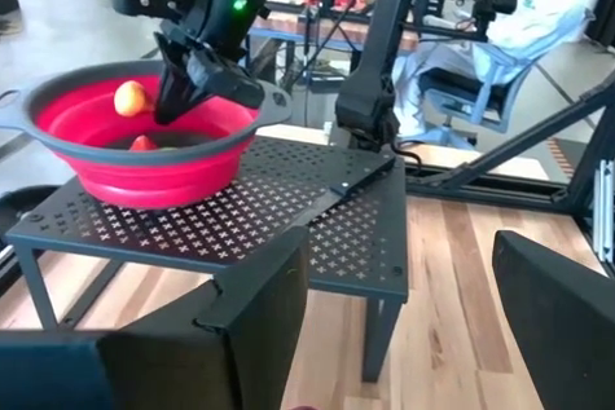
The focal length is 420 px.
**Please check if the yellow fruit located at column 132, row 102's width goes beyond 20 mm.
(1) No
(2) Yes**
(2) Yes

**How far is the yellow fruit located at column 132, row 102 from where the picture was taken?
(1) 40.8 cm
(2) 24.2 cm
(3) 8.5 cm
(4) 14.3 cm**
(1) 40.8 cm

